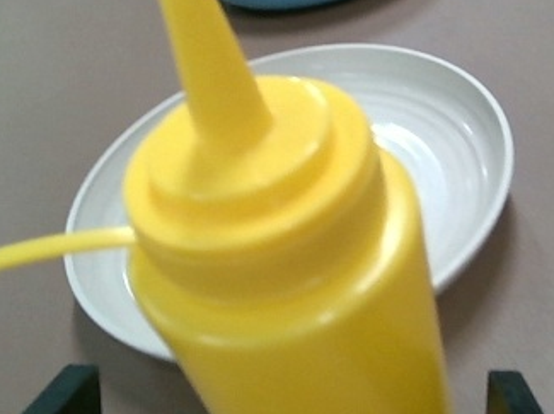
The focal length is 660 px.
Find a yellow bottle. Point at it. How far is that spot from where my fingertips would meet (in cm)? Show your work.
Where the fingertips would meet: pixel (300, 384), depth ≈ 16.4 cm
Yellow bottle: pixel (280, 276), depth ≈ 8.4 cm
Forward = object depth - fingertip depth = 8.4 - 16.4 = -8.0 cm
Right of the fingertips ≈ 0.3 cm
Down from the fingertips ≈ -4.3 cm
Distance = √(forward² + right² + down²) = √((-8.0)² + 0.3² + (-4.3)²) = 9.1 cm
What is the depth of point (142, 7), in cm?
54.0
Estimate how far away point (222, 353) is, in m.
0.09
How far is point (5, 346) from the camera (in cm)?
28.2
